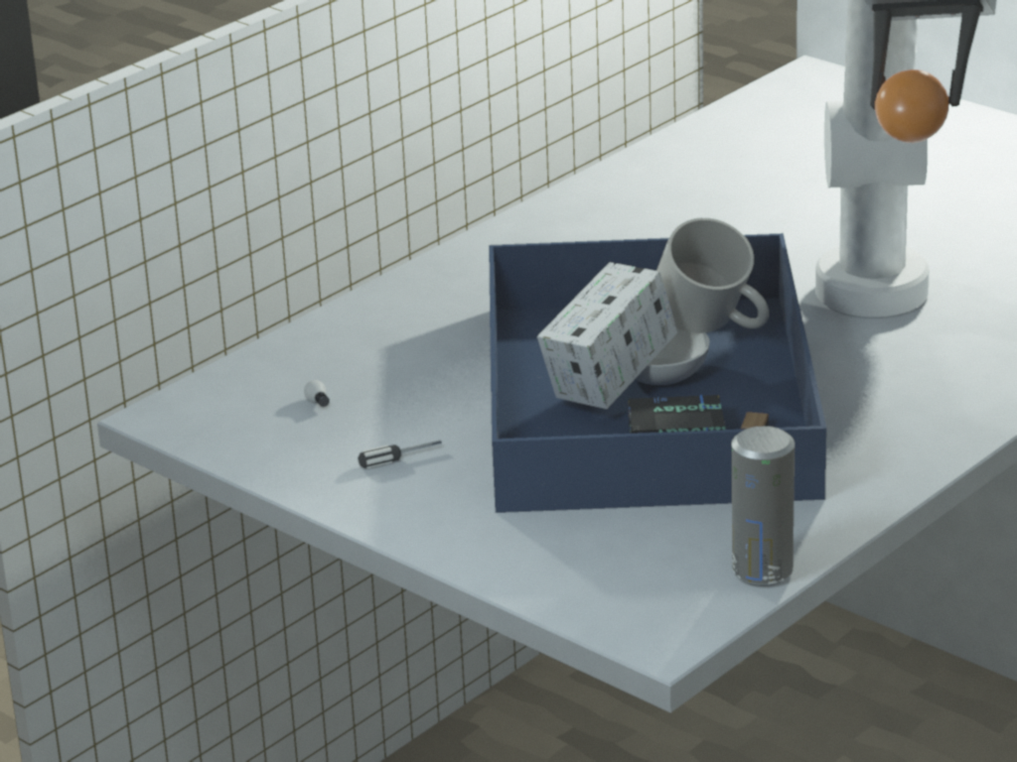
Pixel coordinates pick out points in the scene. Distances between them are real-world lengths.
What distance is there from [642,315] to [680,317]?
3.07 inches

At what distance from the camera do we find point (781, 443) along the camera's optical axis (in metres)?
2.450

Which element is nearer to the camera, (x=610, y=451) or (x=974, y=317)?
(x=610, y=451)

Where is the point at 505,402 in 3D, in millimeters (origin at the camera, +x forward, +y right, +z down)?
(2798, -3, 21)

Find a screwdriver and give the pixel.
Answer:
(387,453)

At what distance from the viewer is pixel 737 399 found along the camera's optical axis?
278.5 cm

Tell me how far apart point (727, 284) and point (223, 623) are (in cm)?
79.0

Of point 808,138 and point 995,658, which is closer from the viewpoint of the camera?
point 808,138

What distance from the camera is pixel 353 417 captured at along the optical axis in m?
2.790

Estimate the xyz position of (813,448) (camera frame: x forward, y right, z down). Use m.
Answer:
(2.596, 0.274, 0.061)

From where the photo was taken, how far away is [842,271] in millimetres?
2944

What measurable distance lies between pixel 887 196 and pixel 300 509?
2.253 ft

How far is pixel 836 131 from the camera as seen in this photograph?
9.351 feet

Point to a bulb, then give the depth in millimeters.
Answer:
[316, 393], 2803 millimeters

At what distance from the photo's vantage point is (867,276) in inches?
115.23

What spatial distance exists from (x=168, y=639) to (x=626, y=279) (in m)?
0.786

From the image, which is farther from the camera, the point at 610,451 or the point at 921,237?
the point at 921,237

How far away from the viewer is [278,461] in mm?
2721

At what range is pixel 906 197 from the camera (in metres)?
2.906
